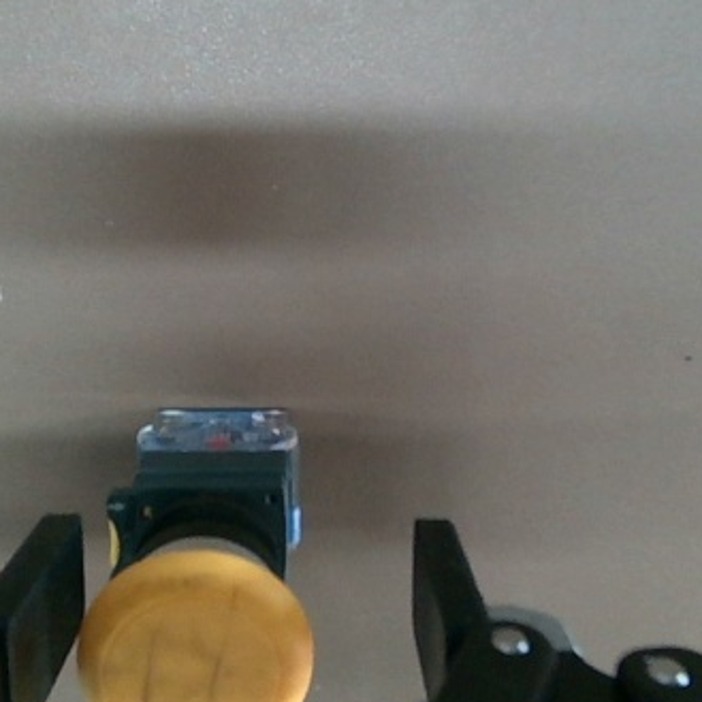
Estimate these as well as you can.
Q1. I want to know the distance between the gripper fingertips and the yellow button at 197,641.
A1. 3.4 cm

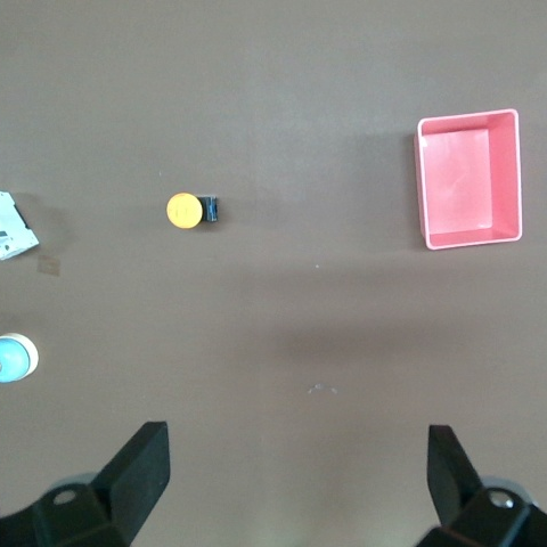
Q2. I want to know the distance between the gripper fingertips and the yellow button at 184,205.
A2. 37.5 cm

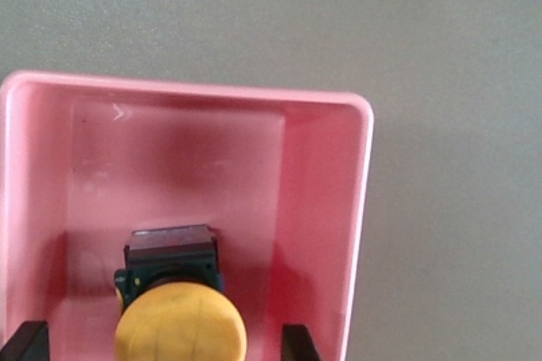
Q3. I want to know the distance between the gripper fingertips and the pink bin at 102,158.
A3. 8.6 cm

